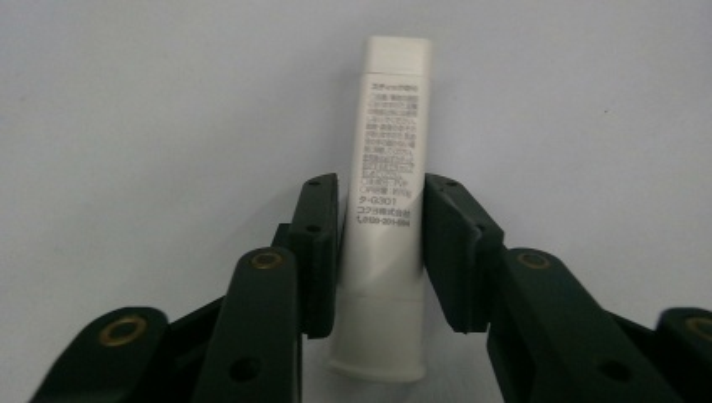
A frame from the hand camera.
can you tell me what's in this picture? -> a black two-fingered gripper has its jaws on either side of a white stick-shaped container with japanese text, over a plain pale surface.
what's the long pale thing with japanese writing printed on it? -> it's a glue stick with a japanese label.
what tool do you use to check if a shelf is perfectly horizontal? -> a spirit level
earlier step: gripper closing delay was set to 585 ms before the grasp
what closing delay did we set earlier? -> 585 ms
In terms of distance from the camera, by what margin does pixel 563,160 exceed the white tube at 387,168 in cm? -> 2.4
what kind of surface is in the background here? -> it's a plain, whitish-grey surface.
